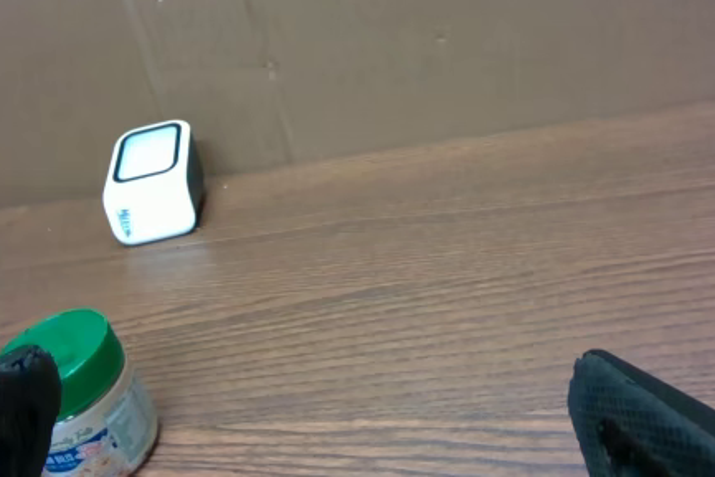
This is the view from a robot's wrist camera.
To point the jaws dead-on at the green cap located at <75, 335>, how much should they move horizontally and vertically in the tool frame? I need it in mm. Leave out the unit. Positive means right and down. [-134, 130]
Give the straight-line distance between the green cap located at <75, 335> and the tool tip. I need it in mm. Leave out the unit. 245
